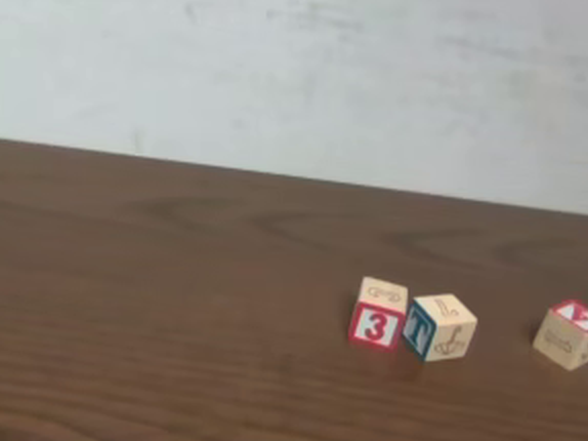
estimated width of the lettered block located at column 441, row 321 ... 4.0 centimetres
